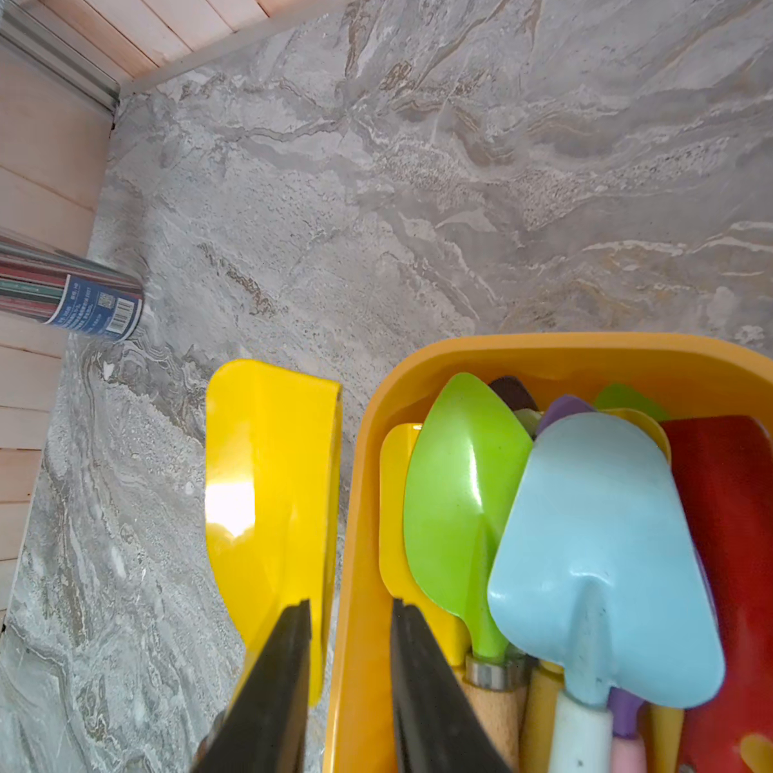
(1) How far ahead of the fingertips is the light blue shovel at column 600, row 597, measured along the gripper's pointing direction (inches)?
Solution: Around 1.9 inches to go.
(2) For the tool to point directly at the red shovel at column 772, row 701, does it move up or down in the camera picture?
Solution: Down, as the camera sees it.
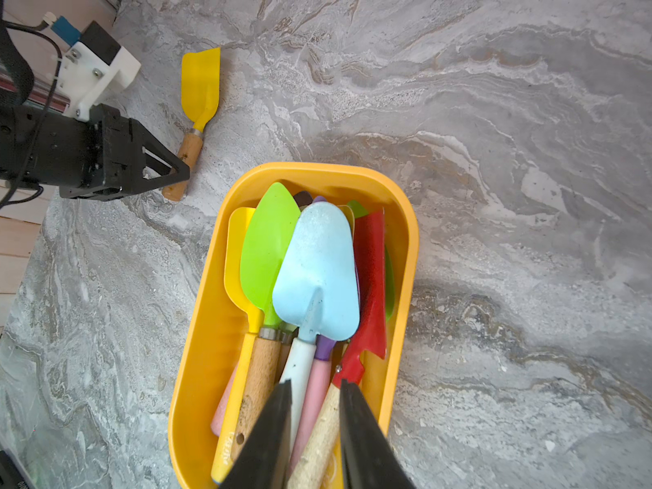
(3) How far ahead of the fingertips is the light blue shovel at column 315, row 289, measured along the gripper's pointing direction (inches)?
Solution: Around 4.4 inches to go.
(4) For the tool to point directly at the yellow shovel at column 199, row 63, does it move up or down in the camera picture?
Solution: Up, as the camera sees it.
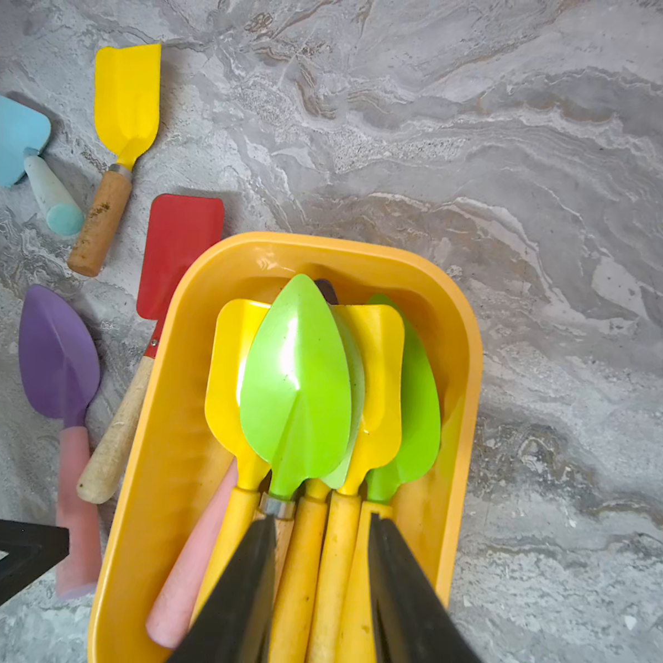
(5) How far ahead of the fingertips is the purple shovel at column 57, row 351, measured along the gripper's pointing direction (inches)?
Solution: Around 7.7 inches to go.
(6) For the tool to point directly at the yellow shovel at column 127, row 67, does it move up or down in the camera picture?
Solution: Up, as the camera sees it.
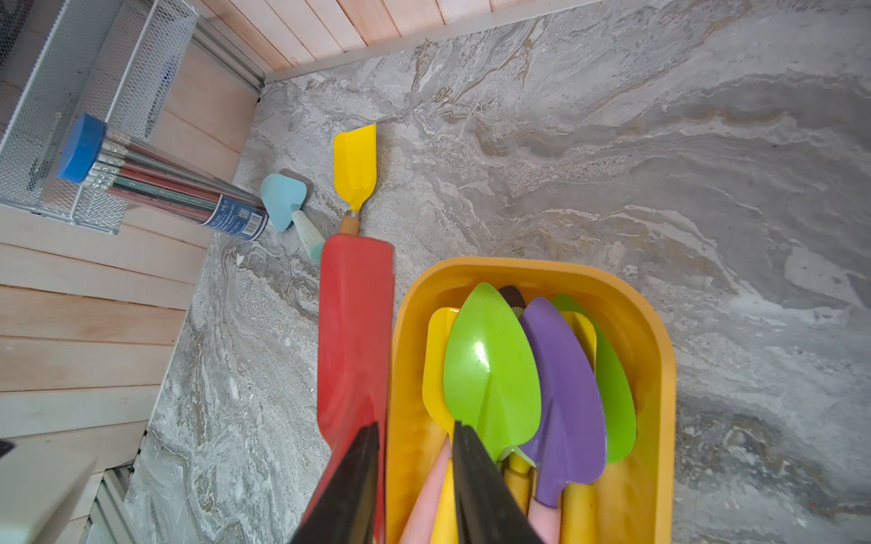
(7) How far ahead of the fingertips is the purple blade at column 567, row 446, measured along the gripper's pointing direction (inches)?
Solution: Around 2.0 inches to go.
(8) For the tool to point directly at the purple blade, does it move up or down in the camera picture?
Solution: Down, as the camera sees it.
